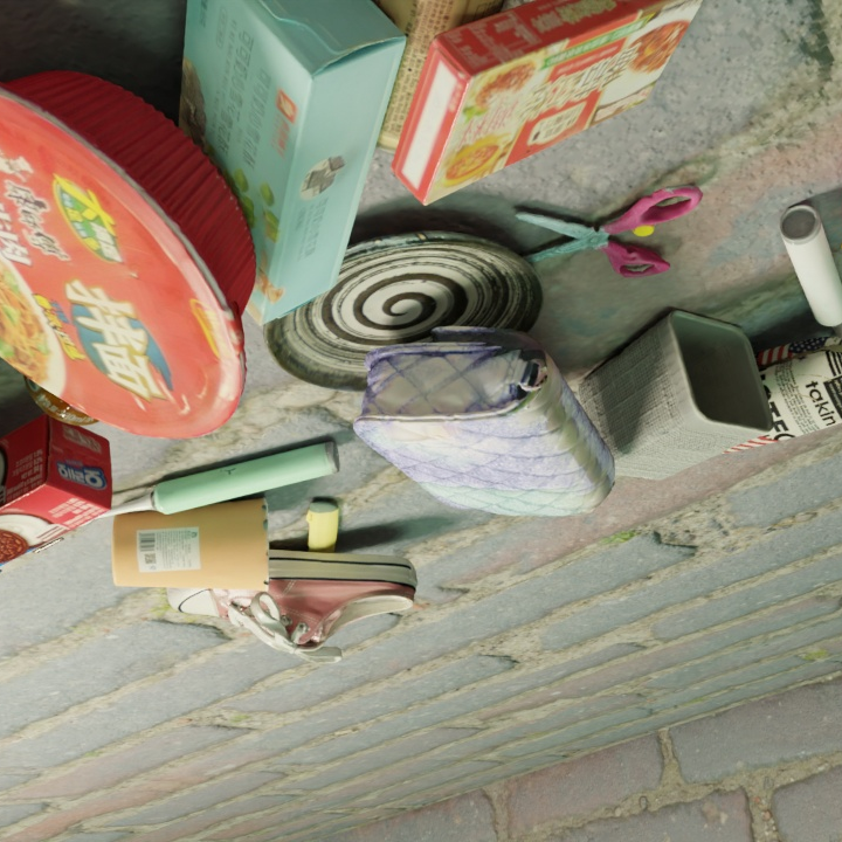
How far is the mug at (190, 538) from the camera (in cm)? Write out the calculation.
Edge pixels: (111, 543), (268, 543)
Real size across the view ≈ 12.9 cm
Size in the image = 268 − 111 = 157 px
Focal length ≈ 1070 px
Distance from the camera = focal length × real size ÷ size in the image = 1070 × 12.9 ÷ 157 = 87.9 cm
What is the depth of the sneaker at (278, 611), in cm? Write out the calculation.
Edge pixels: (167, 591), (412, 607)
Real size across the view ≈ 23.3 cm
Size in the image = √((412 − 167)² + (607 − 591)²) = 246 px
Distance from the camera = focal length × real size ÷ size in the image = 1070 × 23.3 ÷ 246 = 101.3 cm
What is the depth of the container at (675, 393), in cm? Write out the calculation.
Edge pixels: (592, 420), (754, 353)
Real size across the view ≈ 13.3 cm
Size in the image = √((754 − 592)² + (420 − 353)²) = 175 px
Distance from the camera = focal length × real size ÷ size in the image = 1070 × 13.3 ÷ 175 = 81.3 cm
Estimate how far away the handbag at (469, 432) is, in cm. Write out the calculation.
Edge pixels: (353, 427), (598, 429)
Real size across the view ≈ 16.7 cm
Size in the image = √((598 − 353)² + (429 − 427)²) = 245 px
Distance from the camera = focal length × real size ÷ size in the image = 1070 × 16.7 ÷ 245 = 72.9 cm
